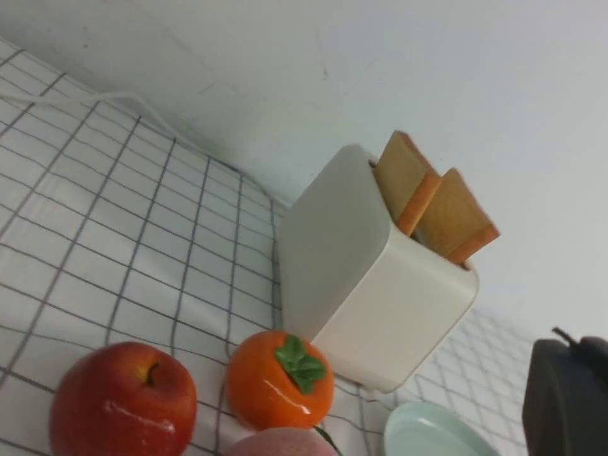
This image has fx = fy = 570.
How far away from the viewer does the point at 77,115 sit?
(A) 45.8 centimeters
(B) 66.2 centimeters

B

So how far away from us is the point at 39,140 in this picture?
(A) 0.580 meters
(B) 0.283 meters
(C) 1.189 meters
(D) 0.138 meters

A

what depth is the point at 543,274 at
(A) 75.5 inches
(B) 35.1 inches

B

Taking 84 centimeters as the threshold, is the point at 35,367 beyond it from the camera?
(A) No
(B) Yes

A

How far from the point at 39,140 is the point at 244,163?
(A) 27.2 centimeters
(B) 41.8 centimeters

A

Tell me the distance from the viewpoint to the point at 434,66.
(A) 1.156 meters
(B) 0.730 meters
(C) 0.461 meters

B

